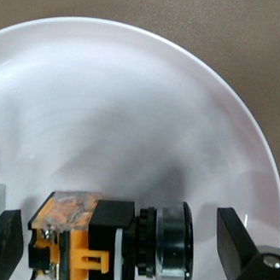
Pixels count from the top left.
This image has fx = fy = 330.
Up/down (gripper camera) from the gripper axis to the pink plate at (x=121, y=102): up
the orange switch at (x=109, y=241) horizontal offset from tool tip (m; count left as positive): +0.002
